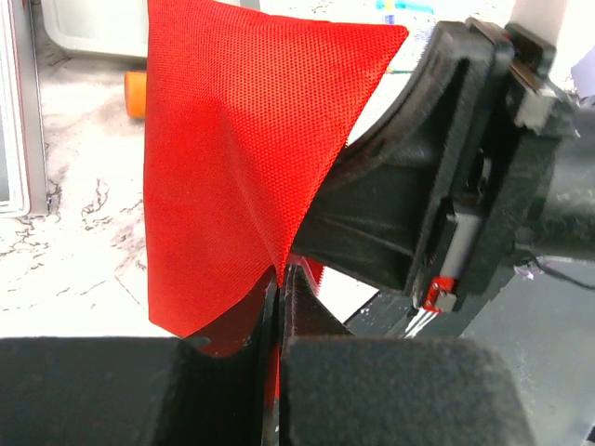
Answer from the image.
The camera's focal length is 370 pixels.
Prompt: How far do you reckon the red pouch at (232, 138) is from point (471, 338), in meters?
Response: I'd say 0.447 m.

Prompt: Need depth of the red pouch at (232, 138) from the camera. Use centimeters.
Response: Estimated at 12.4 cm.

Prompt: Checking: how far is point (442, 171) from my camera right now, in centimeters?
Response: 12.3 cm, roughly.

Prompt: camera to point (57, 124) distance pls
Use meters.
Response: Maybe 0.233 m.

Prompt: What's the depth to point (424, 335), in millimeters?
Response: Its depth is about 414 mm.

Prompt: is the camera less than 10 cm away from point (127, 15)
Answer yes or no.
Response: no

